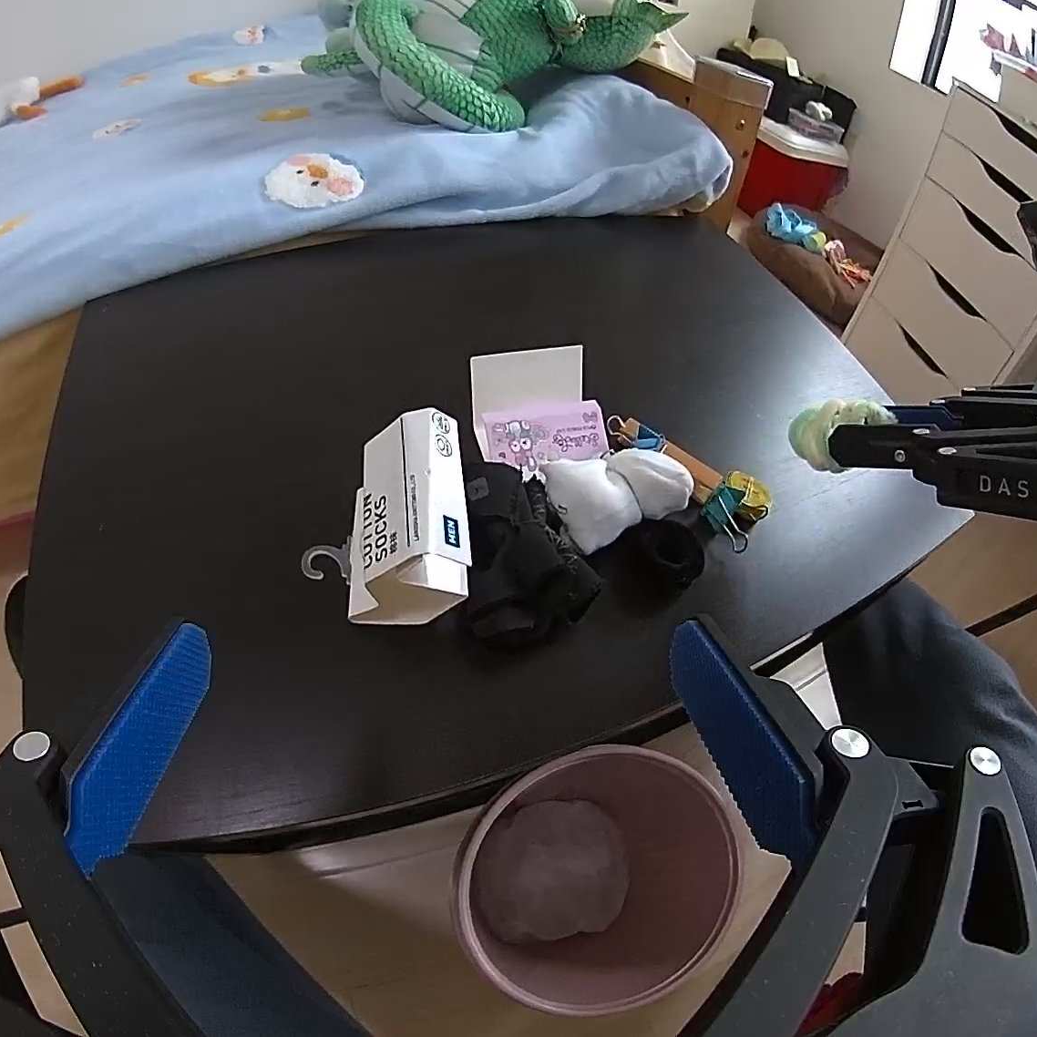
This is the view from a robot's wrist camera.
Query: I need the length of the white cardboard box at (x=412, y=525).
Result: It comes to about 85 millimeters.
